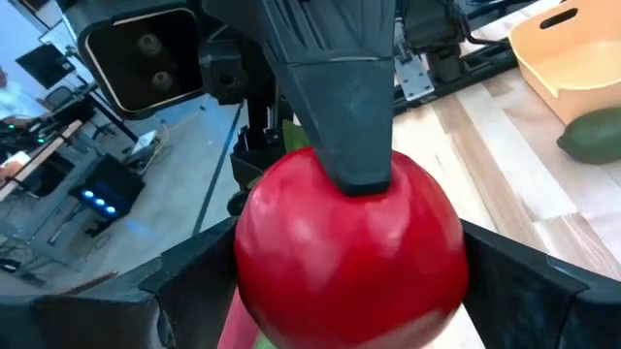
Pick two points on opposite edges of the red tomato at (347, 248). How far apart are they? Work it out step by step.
Real span ≈ 6.1 cm
Endpoints: (236, 248), (464, 248)
Span in pixels = 464 − 236 = 228 px
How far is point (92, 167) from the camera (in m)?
2.82
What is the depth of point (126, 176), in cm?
303.0
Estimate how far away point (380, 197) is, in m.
0.07
